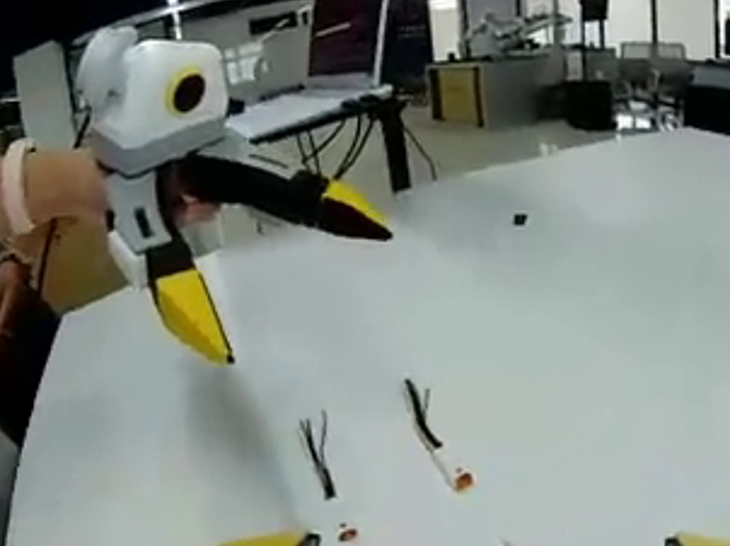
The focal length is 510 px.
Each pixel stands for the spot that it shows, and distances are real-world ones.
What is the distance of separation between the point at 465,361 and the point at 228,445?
0.167m

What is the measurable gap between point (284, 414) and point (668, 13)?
6047 millimetres

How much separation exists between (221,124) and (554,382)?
0.256 meters

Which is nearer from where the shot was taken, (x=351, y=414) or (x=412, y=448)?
(x=412, y=448)

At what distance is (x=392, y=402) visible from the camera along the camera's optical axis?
310 mm

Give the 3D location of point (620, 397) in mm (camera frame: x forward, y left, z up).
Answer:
(265, -147, -73)

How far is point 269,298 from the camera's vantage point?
0.486 m

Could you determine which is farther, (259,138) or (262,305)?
(259,138)

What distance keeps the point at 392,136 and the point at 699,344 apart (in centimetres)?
64.2

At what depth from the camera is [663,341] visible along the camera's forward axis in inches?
11.80

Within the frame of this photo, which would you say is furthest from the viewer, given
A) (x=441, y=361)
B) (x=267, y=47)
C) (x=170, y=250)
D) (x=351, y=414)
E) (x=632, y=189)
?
(x=267, y=47)

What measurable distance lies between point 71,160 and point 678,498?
1.279 feet

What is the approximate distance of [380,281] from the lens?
0.471 m

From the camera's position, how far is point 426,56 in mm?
5751

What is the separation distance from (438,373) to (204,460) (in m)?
0.163

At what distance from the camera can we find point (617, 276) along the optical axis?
1.285 ft

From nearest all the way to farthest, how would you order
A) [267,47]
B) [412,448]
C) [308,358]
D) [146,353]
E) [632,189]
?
[412,448]
[308,358]
[146,353]
[632,189]
[267,47]

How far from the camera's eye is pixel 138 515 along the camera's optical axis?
0.854 feet

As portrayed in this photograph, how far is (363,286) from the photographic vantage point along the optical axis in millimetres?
470

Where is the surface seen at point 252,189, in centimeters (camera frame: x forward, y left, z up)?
(28.8, 6.6, 4.8)

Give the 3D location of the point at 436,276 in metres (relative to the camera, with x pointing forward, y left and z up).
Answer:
(0.457, -0.064, -0.003)

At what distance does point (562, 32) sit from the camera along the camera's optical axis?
5.065 metres

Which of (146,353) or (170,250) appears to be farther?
(146,353)
